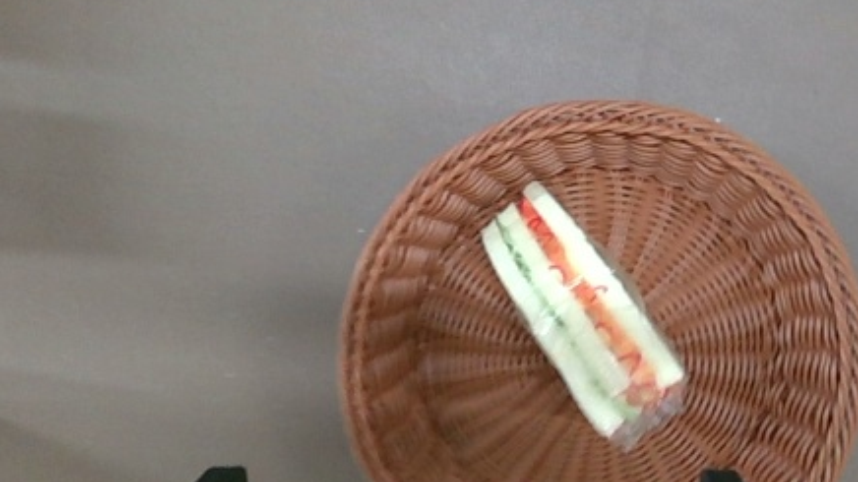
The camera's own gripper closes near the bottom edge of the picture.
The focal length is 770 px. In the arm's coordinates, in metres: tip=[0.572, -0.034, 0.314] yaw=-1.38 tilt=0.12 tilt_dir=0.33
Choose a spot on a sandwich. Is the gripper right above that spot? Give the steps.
Sandwich: pixel (581, 321)
Spot straight below the gripper: (518, 316)
Gap right in the image ~ 0.032 m
Gap up in the image ~ 0.001 m
Image right, in the arm's axes = (cos(yaw), sin(yaw)) = (cos(-1.38), sin(-1.38)) = (0.190, -0.982)
Image up, in the arm's axes = (-sin(yaw), cos(yaw)) = (0.982, 0.190)
Move = gap right * image right + gap up * image up = 0.032 * (0.190, -0.982) + 0.001 * (0.982, 0.190) = (0.007, -0.031) m
Goal = tip + move = (0.572, -0.034) + (0.007, -0.031) = (0.579, -0.065) m
Length of the move = sqrt(0.007**2 + (-0.031)**2) = 0.032 m
Lined up (within 0.02 m)? 0.032 >= 0.02, so no
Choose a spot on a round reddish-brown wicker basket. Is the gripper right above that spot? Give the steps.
Round reddish-brown wicker basket: pixel (768, 404)
Spot straight below the gripper: (518, 316)
Gap right in the image ~ 0.148 m
Gap up in the image ~ -0.064 m
Image right, in the arm's axes = (cos(yaw), sin(yaw)) = (cos(-1.38), sin(-1.38)) = (0.190, -0.982)
Image up, in the arm's axes = (-sin(yaw), cos(yaw)) = (0.982, 0.190)
Move = gap right * image right + gap up * image up = 0.148 * (0.190, -0.982) + (-0.064) * (0.982, 0.190) = (-0.035, -0.157) m
Goal = tip + move = (0.572, -0.034) + (-0.035, -0.157) = (0.537, -0.191) m
Length of the move = sqrt((-0.035)**2 + (-0.157)**2) = 0.161 m
Lined up (within 0.02 m)? 0.161 >= 0.02, so no
